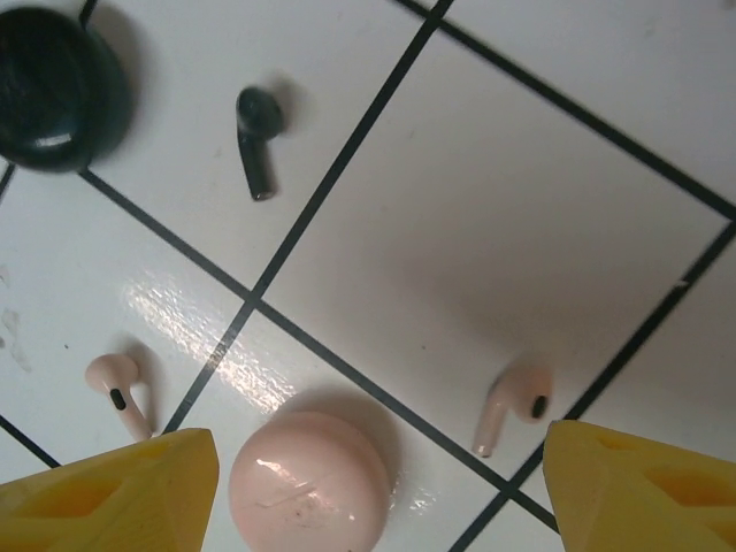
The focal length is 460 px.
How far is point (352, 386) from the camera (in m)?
0.144
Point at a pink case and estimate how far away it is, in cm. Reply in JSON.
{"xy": [307, 478], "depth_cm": 13.2}
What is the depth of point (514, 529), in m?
0.140
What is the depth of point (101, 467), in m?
0.073
